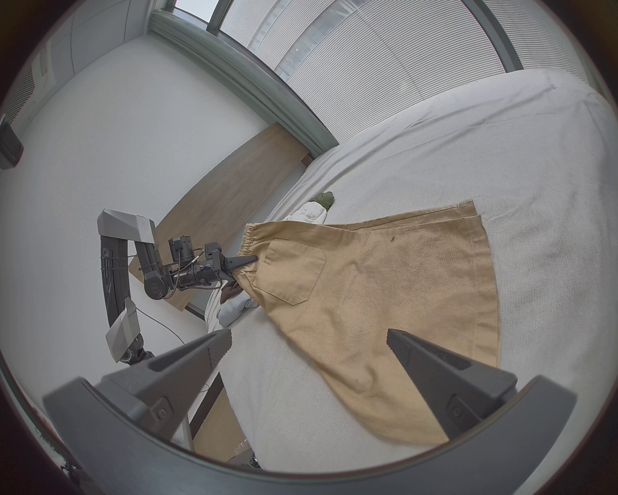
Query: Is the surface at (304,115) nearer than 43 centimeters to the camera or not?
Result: No
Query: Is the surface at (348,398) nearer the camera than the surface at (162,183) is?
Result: Yes
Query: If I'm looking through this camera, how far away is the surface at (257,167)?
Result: Roughly 108.4 centimeters
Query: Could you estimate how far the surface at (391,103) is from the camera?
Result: Roughly 78.9 centimeters
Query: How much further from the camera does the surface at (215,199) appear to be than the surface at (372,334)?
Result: Roughly 72.8 centimeters
